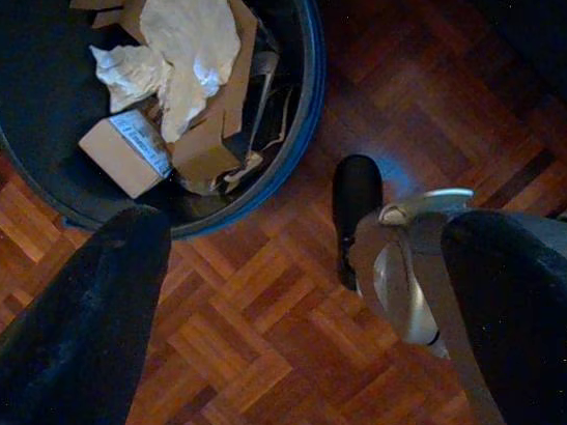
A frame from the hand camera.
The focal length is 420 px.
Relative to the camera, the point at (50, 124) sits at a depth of 36.0 centimetres.
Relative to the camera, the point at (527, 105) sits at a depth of 54.1 centimetres.
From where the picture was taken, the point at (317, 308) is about 60.5 centimetres away.
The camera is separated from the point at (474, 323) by 9.2 centimetres.
